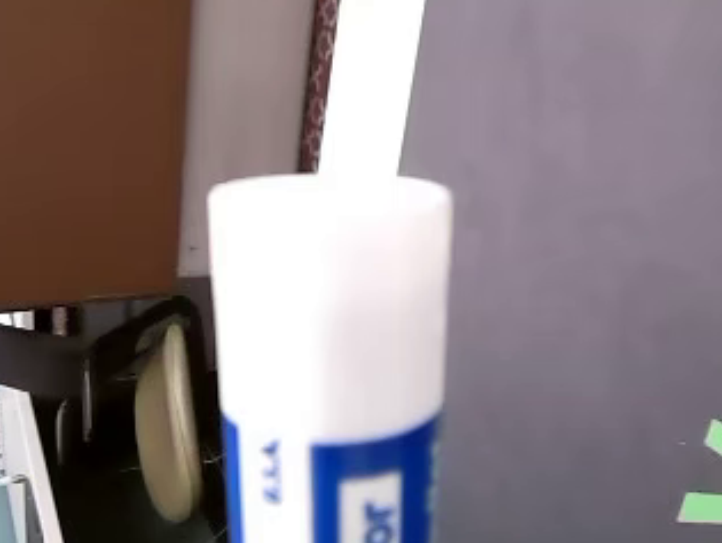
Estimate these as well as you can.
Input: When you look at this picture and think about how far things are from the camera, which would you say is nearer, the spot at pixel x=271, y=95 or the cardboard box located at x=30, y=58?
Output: The cardboard box located at x=30, y=58.
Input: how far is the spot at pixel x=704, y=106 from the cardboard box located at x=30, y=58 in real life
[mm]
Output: 594 millimetres.
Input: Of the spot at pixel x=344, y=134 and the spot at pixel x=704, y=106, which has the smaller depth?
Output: The spot at pixel x=704, y=106.
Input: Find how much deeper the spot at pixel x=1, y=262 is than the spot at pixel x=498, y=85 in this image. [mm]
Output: 435 millimetres.
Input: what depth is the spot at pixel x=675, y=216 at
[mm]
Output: 223 millimetres.
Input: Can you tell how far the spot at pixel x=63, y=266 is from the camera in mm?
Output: 751 millimetres.
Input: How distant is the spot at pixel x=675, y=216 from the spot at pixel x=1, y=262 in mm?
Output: 650 millimetres.
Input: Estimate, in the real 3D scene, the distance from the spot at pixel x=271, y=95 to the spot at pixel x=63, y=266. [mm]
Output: 257 millimetres.
